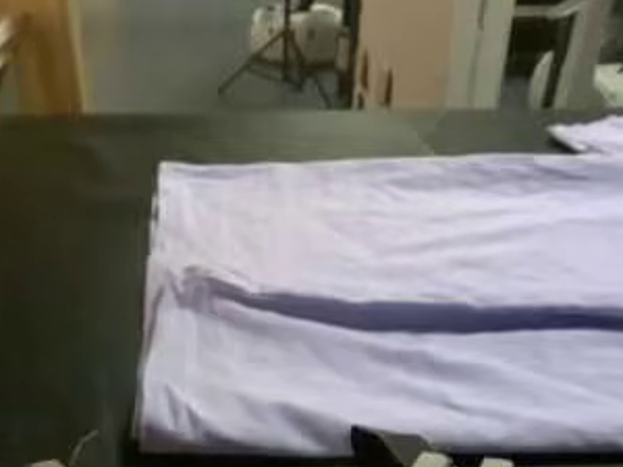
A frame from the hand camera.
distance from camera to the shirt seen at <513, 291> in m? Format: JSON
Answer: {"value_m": 0.387}
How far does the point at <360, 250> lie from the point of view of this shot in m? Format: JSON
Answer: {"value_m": 0.419}
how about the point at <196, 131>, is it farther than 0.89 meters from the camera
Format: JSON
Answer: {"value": false}
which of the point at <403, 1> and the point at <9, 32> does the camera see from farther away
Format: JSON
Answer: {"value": "point at <403, 1>"}
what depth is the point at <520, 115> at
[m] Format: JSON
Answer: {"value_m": 0.652}
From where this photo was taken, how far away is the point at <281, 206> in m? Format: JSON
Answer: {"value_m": 0.466}
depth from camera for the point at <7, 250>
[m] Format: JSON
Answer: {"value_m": 0.406}
